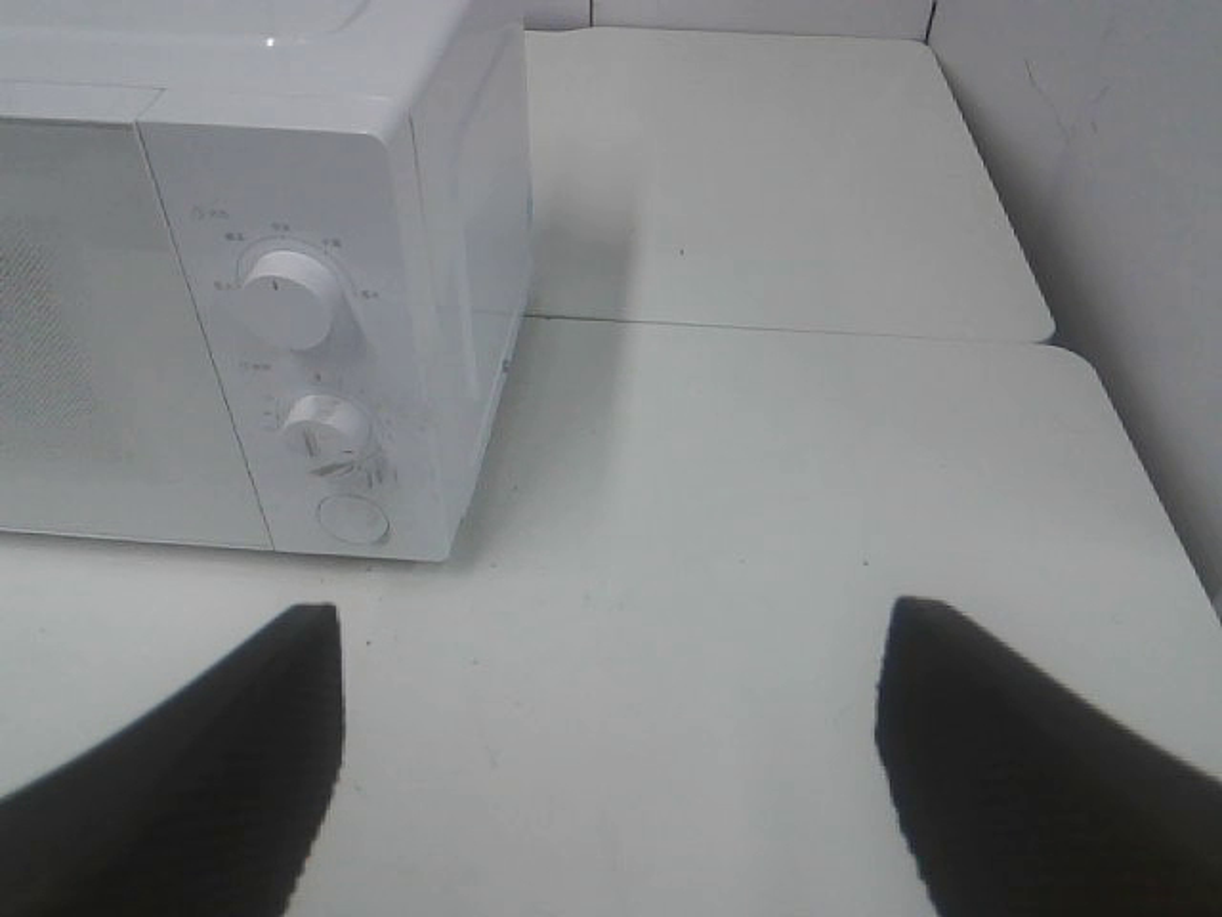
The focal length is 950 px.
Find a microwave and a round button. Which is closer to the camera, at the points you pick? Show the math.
Microwave: pixel (264, 199), depth ≈ 36.3 cm
Round button: pixel (350, 516), depth ≈ 47.9 cm
Compare the depths: 36.3 < 47.9
Answer: microwave
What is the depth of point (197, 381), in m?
0.428
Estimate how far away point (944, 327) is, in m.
0.687
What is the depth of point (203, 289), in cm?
39.4
